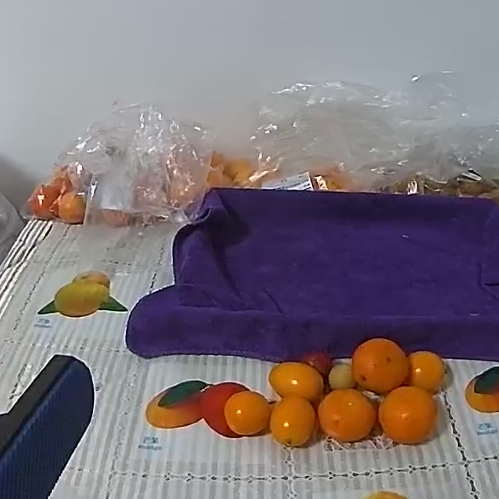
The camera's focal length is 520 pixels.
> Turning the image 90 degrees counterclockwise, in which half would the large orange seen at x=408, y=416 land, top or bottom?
top
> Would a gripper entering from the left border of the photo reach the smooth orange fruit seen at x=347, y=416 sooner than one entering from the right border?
no
